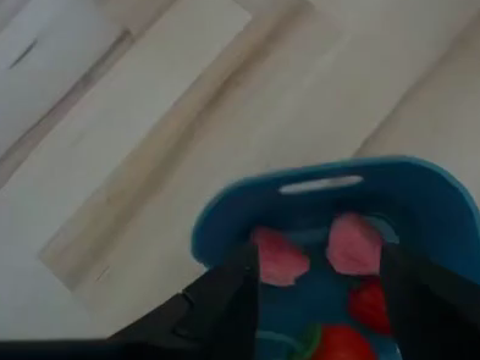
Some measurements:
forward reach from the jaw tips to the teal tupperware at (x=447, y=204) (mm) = 43
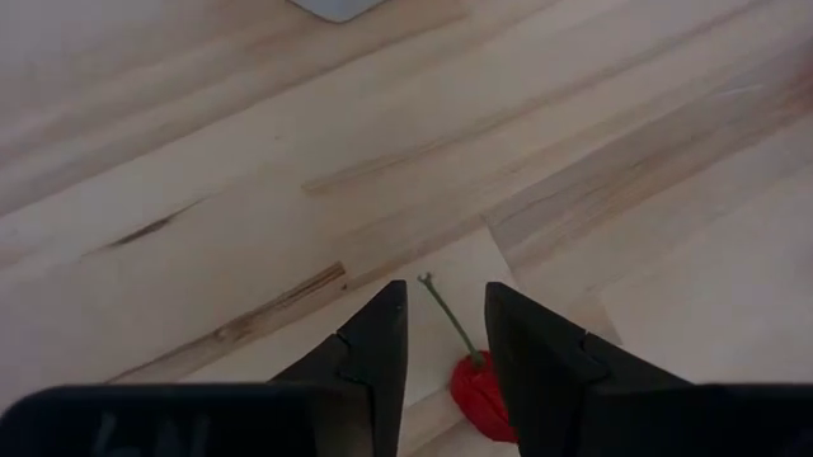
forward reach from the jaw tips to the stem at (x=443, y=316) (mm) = 27
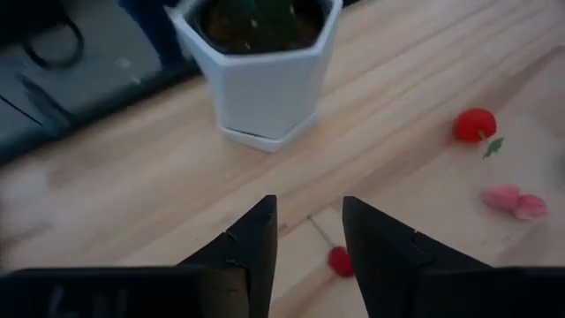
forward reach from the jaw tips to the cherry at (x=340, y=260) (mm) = 122
